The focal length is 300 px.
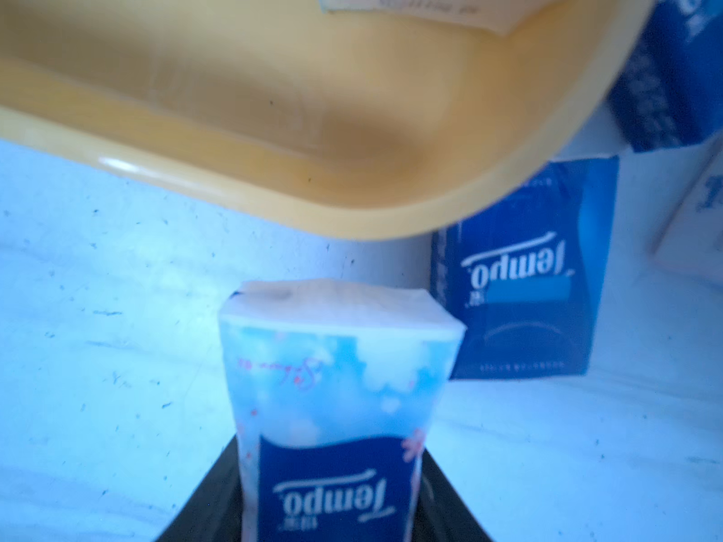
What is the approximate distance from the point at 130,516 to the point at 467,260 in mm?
200

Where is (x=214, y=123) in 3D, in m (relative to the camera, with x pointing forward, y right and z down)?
(0.110, -0.056, -0.053)

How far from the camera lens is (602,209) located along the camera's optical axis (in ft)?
0.351

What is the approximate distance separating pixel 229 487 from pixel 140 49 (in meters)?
0.138

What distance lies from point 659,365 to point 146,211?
23.6 centimetres

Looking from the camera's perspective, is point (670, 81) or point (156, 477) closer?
point (670, 81)

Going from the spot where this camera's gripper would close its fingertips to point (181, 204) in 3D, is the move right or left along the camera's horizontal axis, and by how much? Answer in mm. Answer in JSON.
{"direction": "left", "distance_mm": 63}

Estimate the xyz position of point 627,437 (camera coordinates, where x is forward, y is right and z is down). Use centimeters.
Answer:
(16.5, 12.8, 7.6)

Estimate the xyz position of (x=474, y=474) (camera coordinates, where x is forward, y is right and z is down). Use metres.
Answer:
(0.160, 0.055, 0.095)

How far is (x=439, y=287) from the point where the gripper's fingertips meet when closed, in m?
0.065

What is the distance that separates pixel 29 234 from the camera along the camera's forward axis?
11.1 cm

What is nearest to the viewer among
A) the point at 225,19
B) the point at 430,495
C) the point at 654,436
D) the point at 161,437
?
the point at 430,495

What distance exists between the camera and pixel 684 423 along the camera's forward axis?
0.166 metres

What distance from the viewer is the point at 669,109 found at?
0.109 metres

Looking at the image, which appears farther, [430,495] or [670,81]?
[670,81]

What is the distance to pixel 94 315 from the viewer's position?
0.396 feet

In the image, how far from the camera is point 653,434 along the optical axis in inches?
6.53

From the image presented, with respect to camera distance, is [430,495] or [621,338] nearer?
[430,495]

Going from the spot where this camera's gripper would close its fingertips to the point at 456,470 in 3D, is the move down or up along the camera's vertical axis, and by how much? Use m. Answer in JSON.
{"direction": "down", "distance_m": 0.042}

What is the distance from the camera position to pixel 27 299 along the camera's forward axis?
0.380 ft

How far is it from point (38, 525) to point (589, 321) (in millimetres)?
270

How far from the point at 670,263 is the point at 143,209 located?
0.727 feet

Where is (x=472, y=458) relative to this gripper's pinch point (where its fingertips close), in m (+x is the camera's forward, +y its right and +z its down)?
(0.063, 0.065, 0.036)

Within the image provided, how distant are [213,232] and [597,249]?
0.139 m

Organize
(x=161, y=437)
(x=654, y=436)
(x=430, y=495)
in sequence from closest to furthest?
(x=430, y=495)
(x=161, y=437)
(x=654, y=436)

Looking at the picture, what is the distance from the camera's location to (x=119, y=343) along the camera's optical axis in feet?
0.409

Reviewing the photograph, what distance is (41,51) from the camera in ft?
0.323
